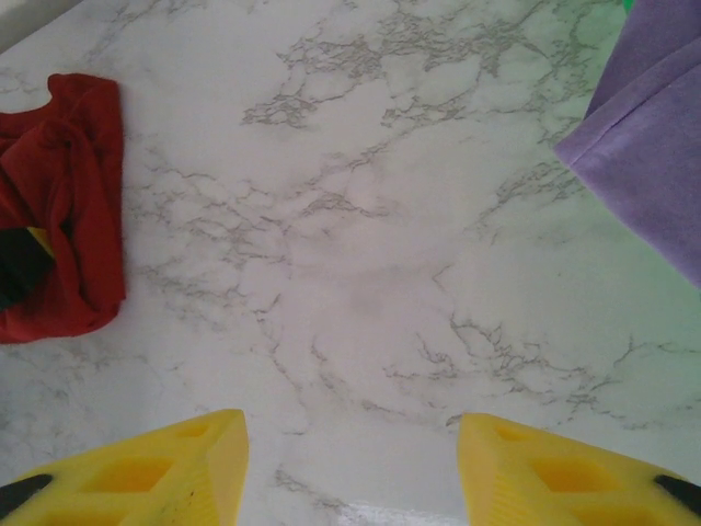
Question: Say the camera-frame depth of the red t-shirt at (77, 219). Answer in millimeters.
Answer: Around 377 millimeters.

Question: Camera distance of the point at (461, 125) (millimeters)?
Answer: Approximately 256 millimeters.

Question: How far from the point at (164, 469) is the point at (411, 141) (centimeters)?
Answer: 24 centimeters

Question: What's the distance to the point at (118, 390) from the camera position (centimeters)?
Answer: 40 centimeters or so.

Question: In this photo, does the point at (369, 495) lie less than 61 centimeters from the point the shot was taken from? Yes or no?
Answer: Yes

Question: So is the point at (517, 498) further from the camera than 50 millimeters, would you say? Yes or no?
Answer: Yes

